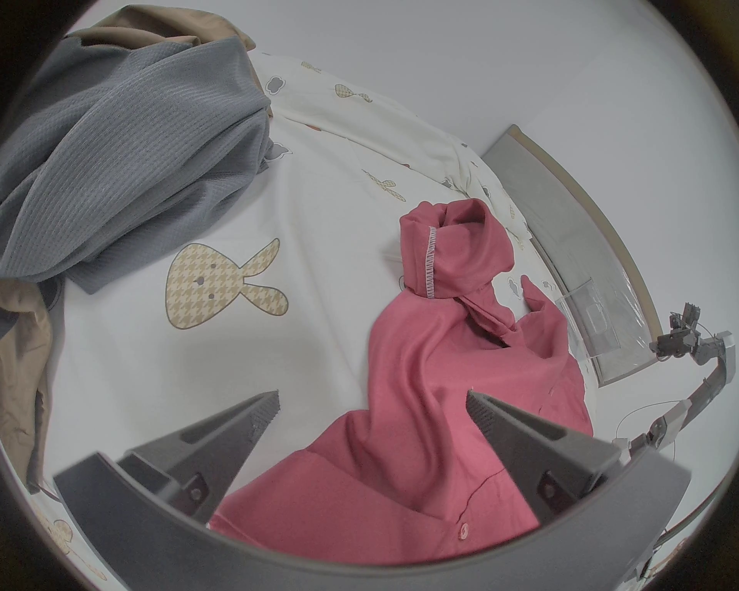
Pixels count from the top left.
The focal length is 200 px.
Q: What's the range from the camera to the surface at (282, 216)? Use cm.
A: 14.6 cm
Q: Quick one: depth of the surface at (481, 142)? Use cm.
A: 93.0 cm
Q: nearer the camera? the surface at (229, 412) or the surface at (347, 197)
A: the surface at (229, 412)
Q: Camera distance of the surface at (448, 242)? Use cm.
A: 13.0 cm
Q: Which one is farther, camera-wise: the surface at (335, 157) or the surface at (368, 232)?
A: the surface at (335, 157)
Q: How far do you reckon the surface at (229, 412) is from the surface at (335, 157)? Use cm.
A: 31.2 cm
